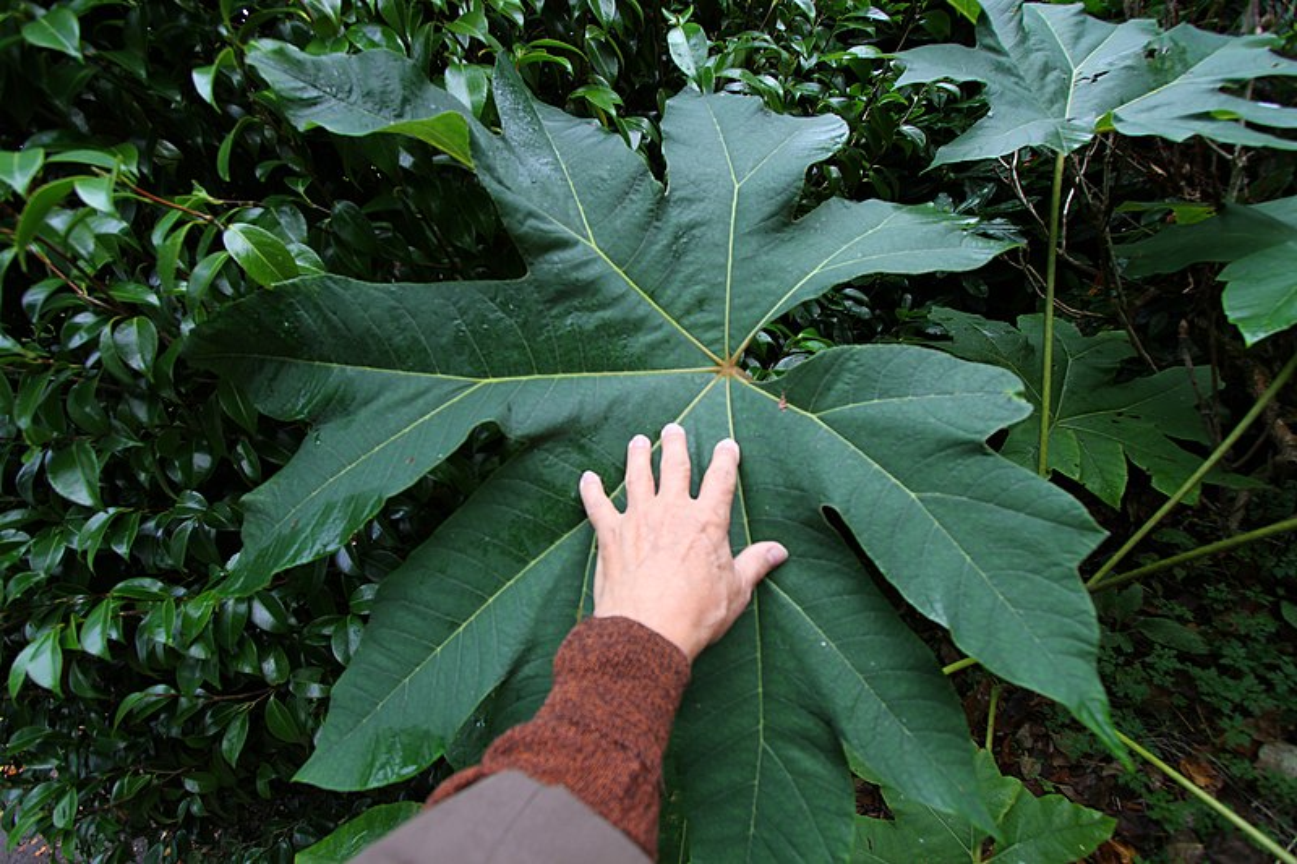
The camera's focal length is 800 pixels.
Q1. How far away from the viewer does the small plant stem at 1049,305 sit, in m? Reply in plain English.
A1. The distance between the lens and the small plant stem at 1049,305 is 0.822m.

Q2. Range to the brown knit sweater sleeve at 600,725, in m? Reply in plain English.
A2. Measured from the camera, the brown knit sweater sleeve at 600,725 is 0.473m away.

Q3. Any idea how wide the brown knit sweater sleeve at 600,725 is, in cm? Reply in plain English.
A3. Edge to edge, the brown knit sweater sleeve at 600,725 spans 10.5cm.

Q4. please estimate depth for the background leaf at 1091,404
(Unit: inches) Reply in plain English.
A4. The background leaf at 1091,404 sits 39.9in from the camera.

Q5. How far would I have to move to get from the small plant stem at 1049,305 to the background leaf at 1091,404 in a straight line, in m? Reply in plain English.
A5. The small plant stem at 1049,305 and the background leaf at 1091,404 sit about 0.260m from each other.

